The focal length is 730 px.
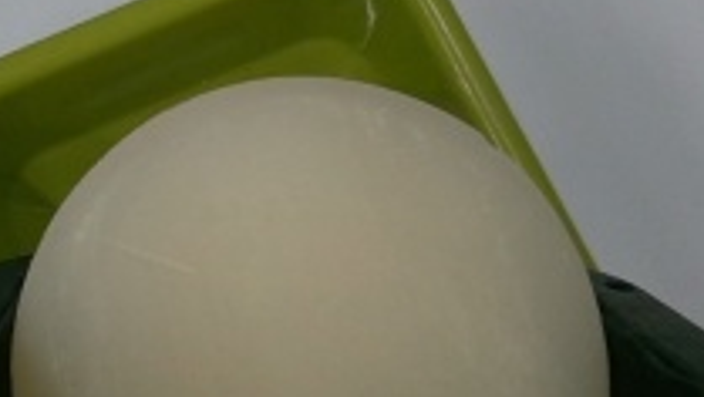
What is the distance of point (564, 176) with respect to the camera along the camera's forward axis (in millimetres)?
157

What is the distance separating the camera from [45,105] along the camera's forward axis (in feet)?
0.39

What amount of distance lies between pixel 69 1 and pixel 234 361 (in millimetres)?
118

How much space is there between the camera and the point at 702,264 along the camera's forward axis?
155mm

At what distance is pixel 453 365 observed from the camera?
7.2 centimetres

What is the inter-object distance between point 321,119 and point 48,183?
78 millimetres

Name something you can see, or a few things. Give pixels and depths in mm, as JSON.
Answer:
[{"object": "cream round soap", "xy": [311, 365], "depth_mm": 69}]

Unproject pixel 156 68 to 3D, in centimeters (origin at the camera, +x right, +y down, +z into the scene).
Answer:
(-3.4, -2.3, 12.7)

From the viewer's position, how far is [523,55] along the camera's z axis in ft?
0.53

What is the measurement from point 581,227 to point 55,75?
0.340 ft

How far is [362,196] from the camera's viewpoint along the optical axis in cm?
7.3

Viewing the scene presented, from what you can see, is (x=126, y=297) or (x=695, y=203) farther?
(x=695, y=203)

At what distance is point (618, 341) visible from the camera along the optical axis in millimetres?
82

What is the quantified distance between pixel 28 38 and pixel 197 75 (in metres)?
0.05

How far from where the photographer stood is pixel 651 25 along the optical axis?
0.548ft

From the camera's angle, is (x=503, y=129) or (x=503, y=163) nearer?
(x=503, y=163)

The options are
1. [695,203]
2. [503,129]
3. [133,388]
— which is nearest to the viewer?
[133,388]

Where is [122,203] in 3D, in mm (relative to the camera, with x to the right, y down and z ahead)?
(-23, 0, 71)
